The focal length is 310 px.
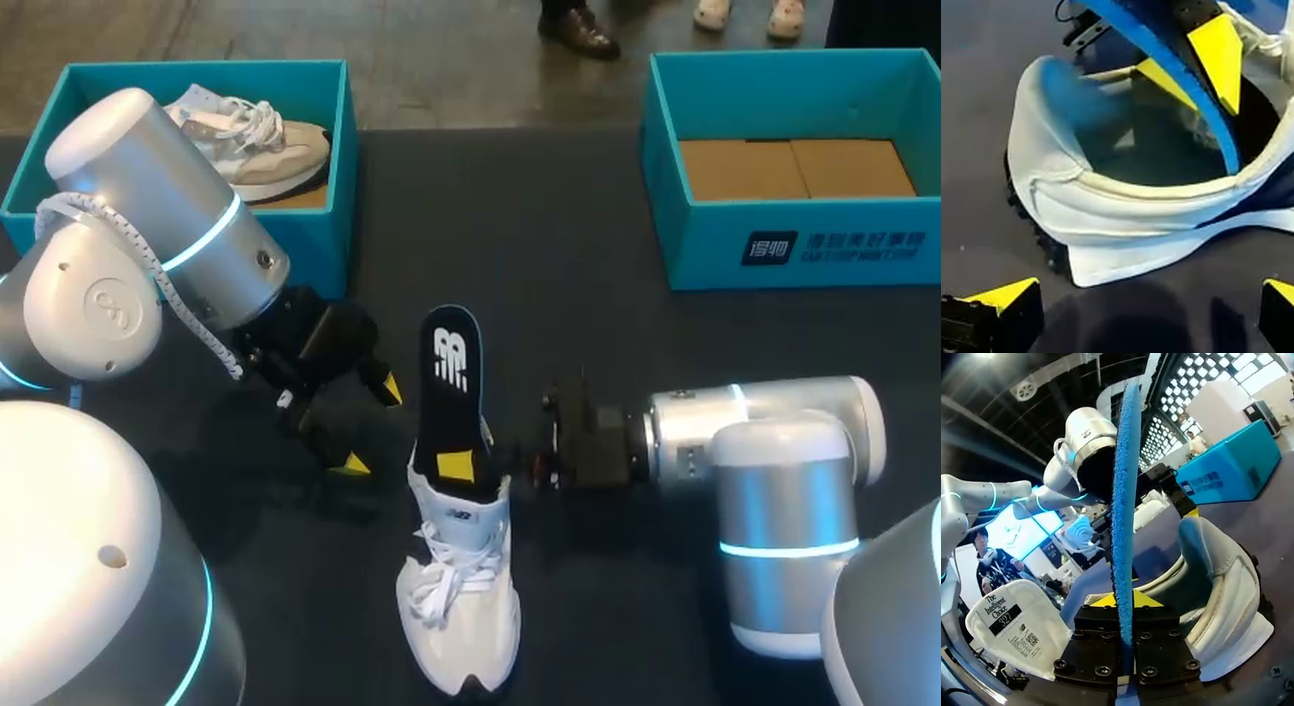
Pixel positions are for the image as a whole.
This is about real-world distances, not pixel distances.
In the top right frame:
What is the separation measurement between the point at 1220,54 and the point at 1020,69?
24.2cm

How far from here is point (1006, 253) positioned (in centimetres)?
19.5

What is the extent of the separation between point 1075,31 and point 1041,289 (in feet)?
0.55

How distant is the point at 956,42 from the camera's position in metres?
0.34

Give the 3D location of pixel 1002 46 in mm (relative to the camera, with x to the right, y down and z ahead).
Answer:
(-140, -153, 324)

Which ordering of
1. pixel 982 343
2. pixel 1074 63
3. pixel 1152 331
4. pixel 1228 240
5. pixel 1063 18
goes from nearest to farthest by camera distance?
1. pixel 982 343
2. pixel 1152 331
3. pixel 1228 240
4. pixel 1074 63
5. pixel 1063 18

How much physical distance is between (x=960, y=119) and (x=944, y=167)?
0.05 meters

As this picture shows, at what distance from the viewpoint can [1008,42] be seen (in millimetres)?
327

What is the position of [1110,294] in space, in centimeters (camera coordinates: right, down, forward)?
(-0.6, 7.2, 17.9)

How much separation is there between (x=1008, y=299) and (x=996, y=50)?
12.42 inches

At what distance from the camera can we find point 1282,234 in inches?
7.50

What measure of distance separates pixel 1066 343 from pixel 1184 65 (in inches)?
6.37

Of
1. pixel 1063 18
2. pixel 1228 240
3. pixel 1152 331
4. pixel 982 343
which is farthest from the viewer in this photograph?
pixel 1063 18

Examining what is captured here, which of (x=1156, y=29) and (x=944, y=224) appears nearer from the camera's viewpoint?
(x=1156, y=29)

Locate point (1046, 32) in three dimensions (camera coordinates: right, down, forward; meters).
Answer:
(-0.089, -0.170, 0.333)

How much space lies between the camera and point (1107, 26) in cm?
17.8

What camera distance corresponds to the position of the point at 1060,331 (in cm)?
16.7

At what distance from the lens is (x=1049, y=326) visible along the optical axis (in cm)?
16.9

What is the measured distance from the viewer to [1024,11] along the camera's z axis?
0.37 m

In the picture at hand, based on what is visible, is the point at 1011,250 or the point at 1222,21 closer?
the point at 1222,21

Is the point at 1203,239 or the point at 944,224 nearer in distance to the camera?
the point at 1203,239

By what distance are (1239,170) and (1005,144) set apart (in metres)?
0.19

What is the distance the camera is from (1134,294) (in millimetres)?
178
